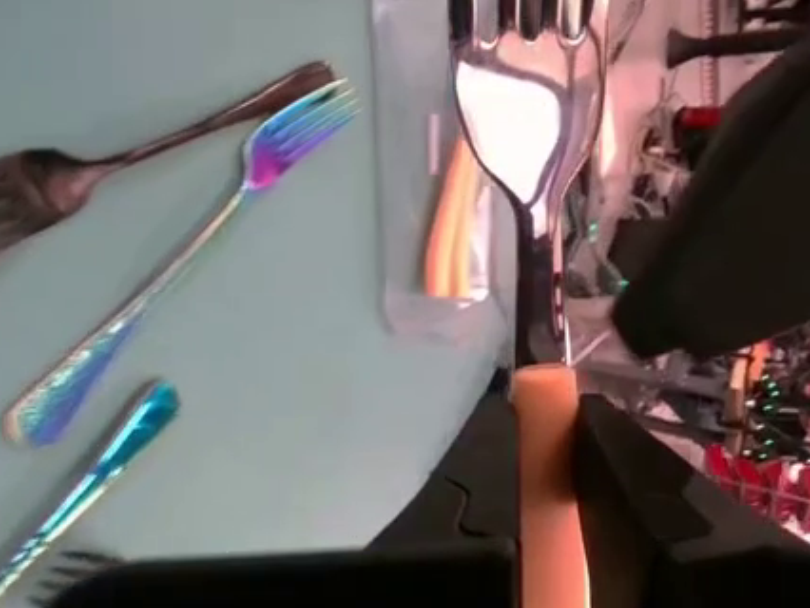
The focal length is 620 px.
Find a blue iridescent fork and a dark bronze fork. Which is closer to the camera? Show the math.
Blue iridescent fork: at (310, 120), depth ≈ 30.7 cm
Dark bronze fork: at (23, 190), depth ≈ 20.2 cm
Compare the depths: 20.2 < 30.7
Answer: dark bronze fork
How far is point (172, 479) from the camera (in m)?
0.270
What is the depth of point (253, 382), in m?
0.304
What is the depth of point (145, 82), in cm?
23.3
